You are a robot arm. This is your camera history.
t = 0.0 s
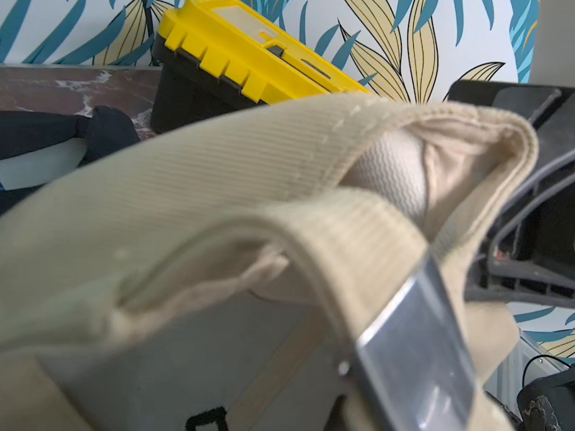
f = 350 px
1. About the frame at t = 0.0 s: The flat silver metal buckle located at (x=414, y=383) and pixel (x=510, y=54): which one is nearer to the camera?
the flat silver metal buckle located at (x=414, y=383)
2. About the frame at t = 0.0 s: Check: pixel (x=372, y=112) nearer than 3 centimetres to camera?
no
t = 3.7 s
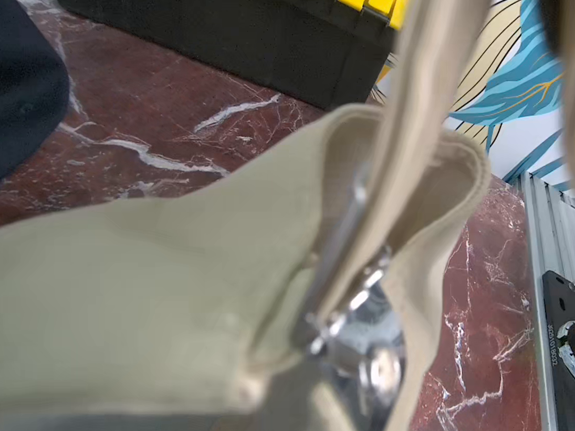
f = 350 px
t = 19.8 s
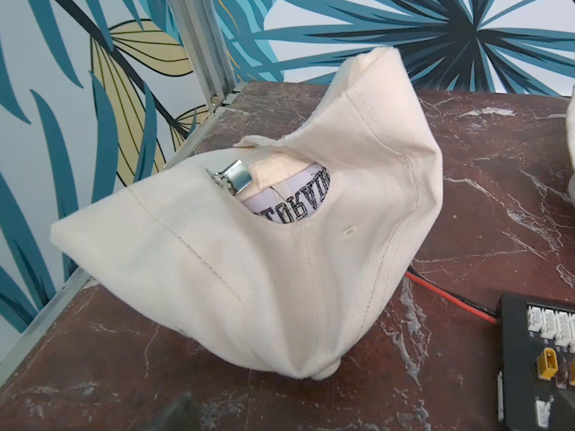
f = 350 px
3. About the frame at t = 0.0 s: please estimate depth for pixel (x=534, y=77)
~12.1 centimetres
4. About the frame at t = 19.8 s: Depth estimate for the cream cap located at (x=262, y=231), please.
~22.2 centimetres
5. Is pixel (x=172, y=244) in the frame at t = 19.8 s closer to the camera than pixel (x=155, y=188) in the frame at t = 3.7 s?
yes
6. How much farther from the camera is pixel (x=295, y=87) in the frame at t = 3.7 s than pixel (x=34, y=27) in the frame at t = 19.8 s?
11.9 centimetres
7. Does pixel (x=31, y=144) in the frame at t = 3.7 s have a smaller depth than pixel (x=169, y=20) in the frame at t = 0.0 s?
yes
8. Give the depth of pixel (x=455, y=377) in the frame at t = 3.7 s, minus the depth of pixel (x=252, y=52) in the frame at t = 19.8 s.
-19.7 centimetres
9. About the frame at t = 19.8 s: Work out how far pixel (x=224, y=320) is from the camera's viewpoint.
~19.2 centimetres
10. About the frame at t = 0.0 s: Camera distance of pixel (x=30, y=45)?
~57.5 centimetres
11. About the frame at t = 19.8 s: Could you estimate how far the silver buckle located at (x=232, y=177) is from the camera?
~25.4 centimetres
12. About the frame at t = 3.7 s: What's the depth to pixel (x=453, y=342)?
~28.3 centimetres
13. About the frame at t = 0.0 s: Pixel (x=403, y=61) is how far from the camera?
~58.0 centimetres
